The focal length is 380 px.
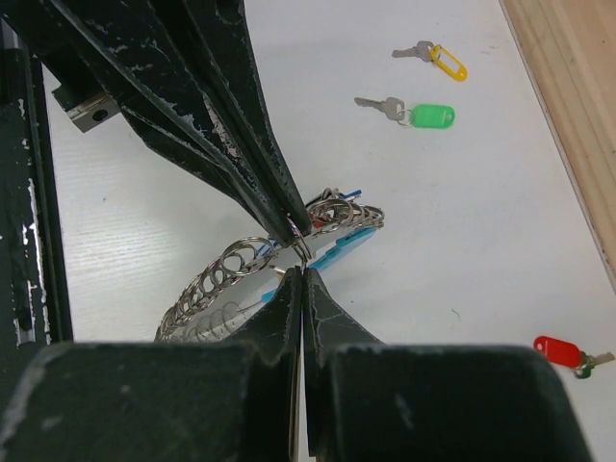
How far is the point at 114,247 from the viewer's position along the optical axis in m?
0.288

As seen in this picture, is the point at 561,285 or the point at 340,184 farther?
the point at 561,285

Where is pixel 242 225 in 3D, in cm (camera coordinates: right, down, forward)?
(-5.5, -0.5, 31.2)

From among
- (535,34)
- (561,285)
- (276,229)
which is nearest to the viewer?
(276,229)

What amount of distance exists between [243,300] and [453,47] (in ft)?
1.156

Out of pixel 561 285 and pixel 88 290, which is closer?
pixel 88 290

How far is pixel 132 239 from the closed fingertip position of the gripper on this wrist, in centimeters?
19.7

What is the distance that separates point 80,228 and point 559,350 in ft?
1.402

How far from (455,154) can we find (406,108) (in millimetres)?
68

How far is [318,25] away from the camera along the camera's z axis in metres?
0.379

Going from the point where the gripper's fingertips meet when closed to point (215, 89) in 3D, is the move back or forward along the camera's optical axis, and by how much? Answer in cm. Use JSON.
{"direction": "back", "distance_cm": 3.8}

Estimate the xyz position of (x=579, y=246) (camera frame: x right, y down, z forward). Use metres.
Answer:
(0.280, 0.015, 0.383)

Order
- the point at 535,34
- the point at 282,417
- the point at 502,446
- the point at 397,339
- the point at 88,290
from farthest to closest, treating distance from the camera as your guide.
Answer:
the point at 535,34, the point at 397,339, the point at 88,290, the point at 282,417, the point at 502,446

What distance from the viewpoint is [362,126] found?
36.1cm

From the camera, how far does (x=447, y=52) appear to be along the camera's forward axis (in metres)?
0.403

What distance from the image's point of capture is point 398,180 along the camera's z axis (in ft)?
1.167

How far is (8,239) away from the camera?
0.271 m

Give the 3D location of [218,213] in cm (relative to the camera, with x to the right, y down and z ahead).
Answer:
(-7.4, -1.6, 31.1)

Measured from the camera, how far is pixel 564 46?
15.03 inches

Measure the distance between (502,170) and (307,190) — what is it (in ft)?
0.687

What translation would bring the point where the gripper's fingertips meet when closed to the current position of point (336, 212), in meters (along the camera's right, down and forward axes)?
(0.014, -0.025, 0.006)

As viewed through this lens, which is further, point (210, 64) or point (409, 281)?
point (409, 281)

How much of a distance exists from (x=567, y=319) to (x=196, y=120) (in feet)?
1.300

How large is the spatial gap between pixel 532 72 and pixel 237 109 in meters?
0.437

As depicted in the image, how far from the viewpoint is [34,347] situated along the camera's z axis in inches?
10.19

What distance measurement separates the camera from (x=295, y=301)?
105mm

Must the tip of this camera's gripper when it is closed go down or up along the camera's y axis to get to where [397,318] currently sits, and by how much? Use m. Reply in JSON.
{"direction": "down", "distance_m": 0.057}
